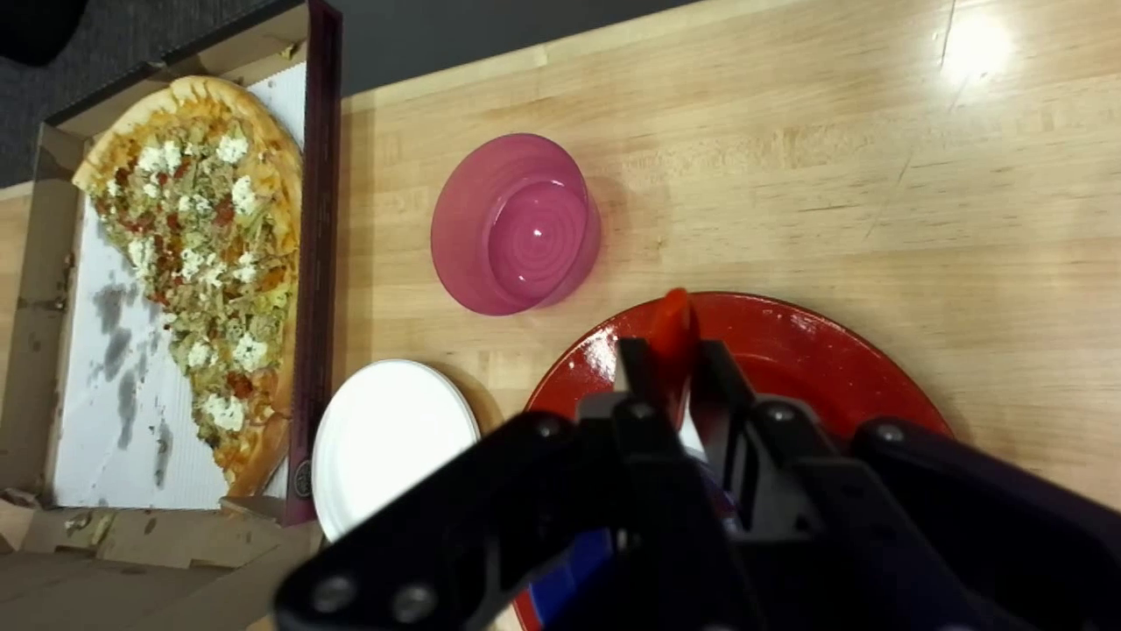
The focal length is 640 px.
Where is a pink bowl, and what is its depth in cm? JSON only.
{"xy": [515, 217], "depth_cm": 45.4}
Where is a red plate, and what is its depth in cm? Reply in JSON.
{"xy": [807, 360], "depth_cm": 33.9}
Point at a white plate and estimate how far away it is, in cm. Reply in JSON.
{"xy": [398, 426], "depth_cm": 48.0}
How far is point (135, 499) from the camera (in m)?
0.64
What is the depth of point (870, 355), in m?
0.32
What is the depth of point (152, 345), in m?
0.65
